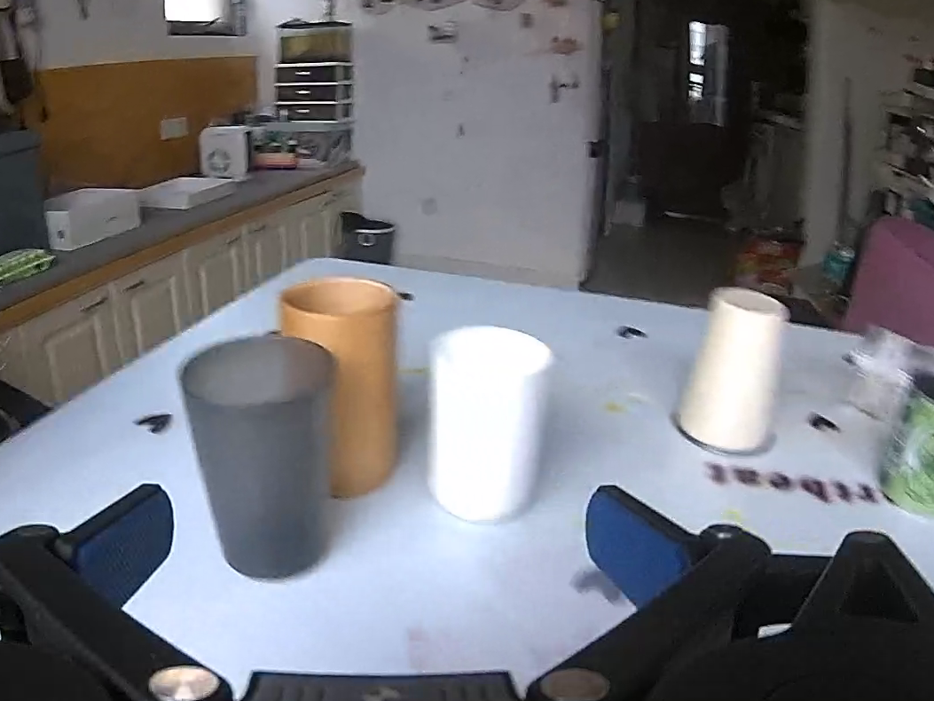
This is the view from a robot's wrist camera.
Question: Getting the grey cup @ (261, 453) to the upright white cup @ (487, 418) means moving it which way on screen, right or left?
Answer: right

Question: For grasp planning: is the width of the upright white cup @ (487, 418) more than 4.3 cm? (Y/N)
Answer: Y

Question: Is the grey cup @ (261, 453) too wide for fingers limited to a 4 cm opening? (Y/N)
Answer: Y

